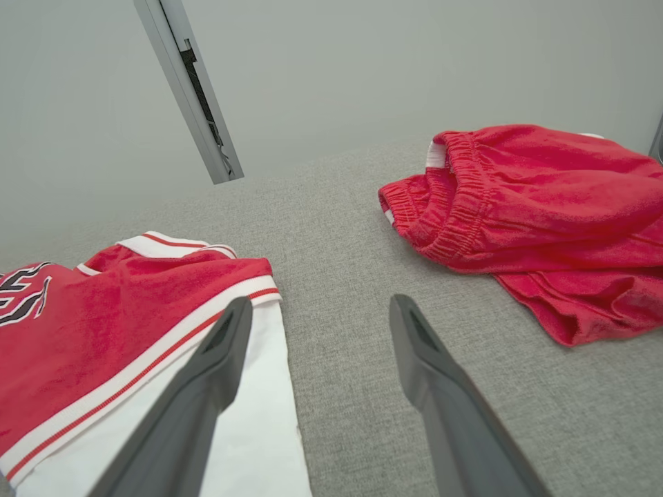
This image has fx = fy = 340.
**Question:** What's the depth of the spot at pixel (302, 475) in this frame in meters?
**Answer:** 0.127 meters

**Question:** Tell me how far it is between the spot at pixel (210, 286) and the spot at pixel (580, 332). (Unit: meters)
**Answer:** 0.183 meters

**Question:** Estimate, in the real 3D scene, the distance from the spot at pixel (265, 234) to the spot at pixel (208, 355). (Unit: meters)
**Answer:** 0.198 meters

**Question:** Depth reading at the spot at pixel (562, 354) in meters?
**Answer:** 0.157 meters

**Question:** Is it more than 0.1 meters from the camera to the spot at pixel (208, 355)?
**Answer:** nope

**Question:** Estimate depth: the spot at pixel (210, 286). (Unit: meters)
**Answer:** 0.189 meters

